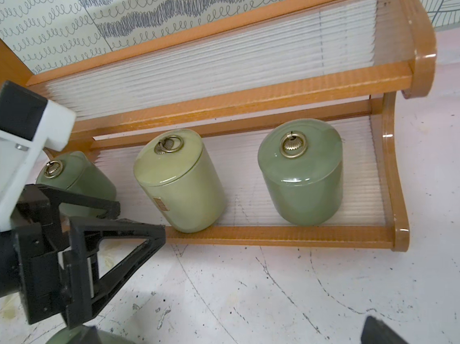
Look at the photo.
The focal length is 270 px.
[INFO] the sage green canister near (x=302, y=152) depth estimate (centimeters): 22.9
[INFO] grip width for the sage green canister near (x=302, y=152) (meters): 0.068
